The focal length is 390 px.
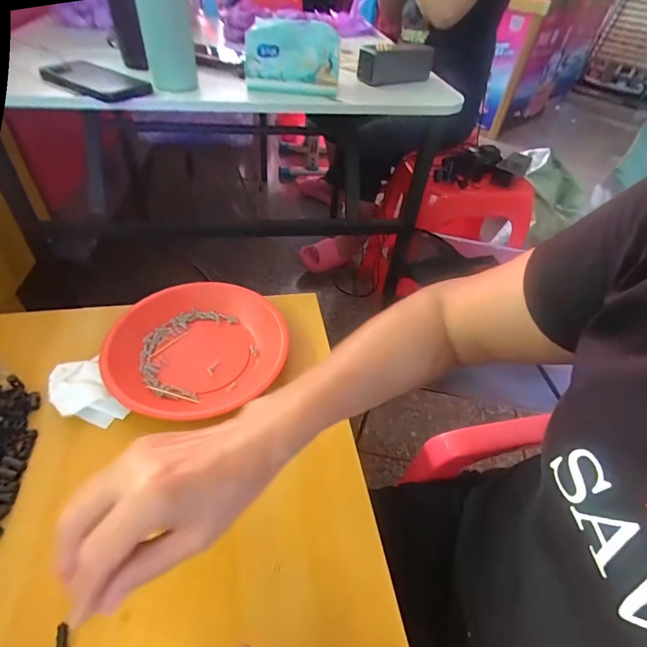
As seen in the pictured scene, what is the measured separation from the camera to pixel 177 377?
42.1 cm

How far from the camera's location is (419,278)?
0.67 m

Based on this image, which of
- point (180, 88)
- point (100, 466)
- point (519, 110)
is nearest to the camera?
point (100, 466)

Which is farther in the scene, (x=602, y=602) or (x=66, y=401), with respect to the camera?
(x=66, y=401)

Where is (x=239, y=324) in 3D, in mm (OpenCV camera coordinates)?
(-106, 2, 487)

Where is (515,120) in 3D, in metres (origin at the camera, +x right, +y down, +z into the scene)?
(1.076, -1.137, 2.205)

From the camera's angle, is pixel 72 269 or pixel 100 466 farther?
pixel 72 269

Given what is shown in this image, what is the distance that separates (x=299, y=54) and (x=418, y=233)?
34.8 centimetres

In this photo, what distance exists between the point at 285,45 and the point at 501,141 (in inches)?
80.69

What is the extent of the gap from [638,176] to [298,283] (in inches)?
40.55

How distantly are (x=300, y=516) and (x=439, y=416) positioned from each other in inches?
30.30

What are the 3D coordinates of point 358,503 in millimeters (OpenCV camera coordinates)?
(31, 161, 347)

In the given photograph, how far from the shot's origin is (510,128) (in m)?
2.23

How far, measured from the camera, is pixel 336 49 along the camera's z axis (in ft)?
1.97

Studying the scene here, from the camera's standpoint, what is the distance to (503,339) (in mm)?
315

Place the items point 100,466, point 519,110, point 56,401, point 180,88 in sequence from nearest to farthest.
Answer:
point 100,466 → point 56,401 → point 180,88 → point 519,110

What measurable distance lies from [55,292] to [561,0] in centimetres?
251.5

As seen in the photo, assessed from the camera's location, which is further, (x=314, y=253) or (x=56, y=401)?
(x=314, y=253)

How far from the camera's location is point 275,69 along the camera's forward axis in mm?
600

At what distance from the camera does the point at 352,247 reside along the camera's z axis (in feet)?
4.35

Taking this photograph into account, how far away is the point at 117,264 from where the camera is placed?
4.237 feet

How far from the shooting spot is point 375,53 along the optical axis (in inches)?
27.54

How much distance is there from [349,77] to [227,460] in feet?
2.39
